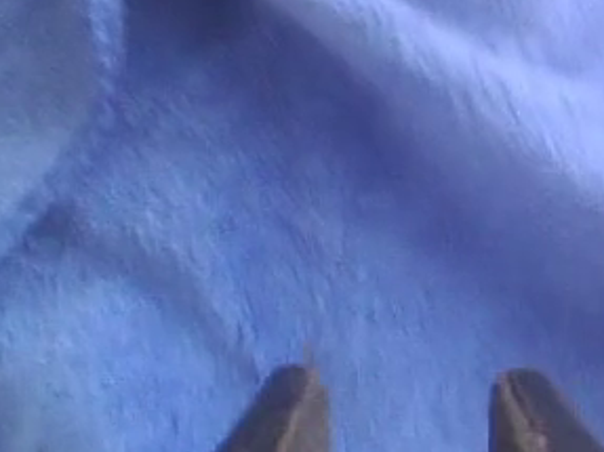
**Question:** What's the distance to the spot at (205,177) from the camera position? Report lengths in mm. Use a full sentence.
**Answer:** The estimated depth of the spot at (205,177) from the camera is 172 millimeters.

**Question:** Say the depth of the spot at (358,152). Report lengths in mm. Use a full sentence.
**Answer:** The spot at (358,152) has a depth from the camera of 169 millimeters.

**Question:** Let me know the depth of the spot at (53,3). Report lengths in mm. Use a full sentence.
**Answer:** The camera is separated from the spot at (53,3) by 179 millimeters.

